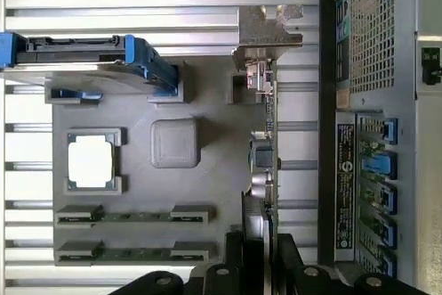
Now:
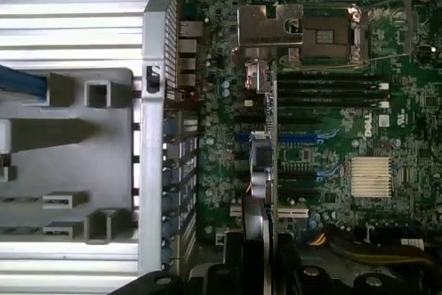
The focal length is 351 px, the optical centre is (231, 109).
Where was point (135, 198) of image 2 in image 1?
hidden
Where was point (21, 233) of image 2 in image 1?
[142, 258]
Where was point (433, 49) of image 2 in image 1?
out of view
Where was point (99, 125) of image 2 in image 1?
[230, 125]
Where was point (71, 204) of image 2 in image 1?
[206, 222]
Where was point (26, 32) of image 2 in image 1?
[133, 12]
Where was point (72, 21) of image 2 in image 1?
out of view
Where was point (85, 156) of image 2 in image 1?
[214, 162]
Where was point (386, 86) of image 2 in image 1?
out of view
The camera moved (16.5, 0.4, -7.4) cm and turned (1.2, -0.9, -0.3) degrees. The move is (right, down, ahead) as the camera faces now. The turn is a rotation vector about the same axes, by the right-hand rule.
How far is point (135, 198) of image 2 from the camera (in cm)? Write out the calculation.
Same point in image 1: hidden, so can't triangulate
Depth ≈ 42.5 cm
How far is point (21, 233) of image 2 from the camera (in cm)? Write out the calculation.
Same point in image 1: (142, 258)
Lens distortion: small
With the camera's turn undone = (142, 258) rotated by (-1.2, 0.9, 0.3) degrees = (146, 266)
Disparity in x = 146 - 21 = 125 px
Pixels from centre = 146 - 231 = -85 px
Depth = (focal length · move right - pixels from centre · move ahead) / disparity = (351 · 16.5 - (-85) · (-7.4)) / 125 = (5791.5 - 629) / 125 = 5162.5 / 125 = 41.3 cm
